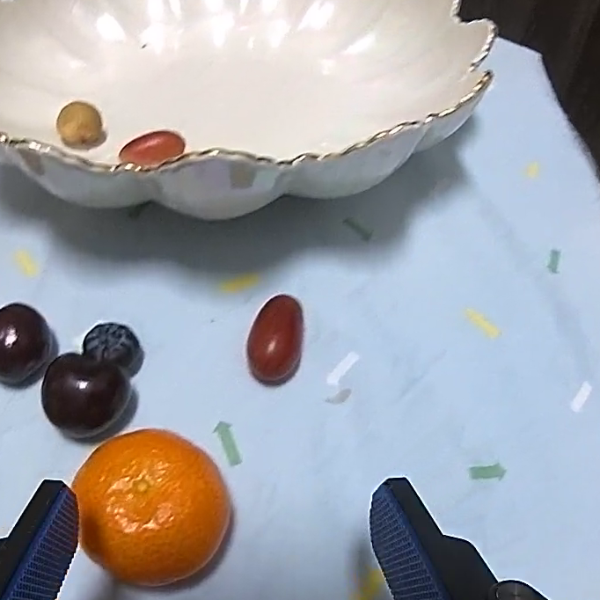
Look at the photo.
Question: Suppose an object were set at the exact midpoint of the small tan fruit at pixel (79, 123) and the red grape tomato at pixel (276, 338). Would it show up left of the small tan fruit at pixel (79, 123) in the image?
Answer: no

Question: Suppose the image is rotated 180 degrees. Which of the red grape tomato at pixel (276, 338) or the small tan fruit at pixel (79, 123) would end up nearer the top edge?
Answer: the red grape tomato

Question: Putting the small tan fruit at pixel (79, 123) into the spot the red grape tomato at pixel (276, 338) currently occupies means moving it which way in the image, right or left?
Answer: right

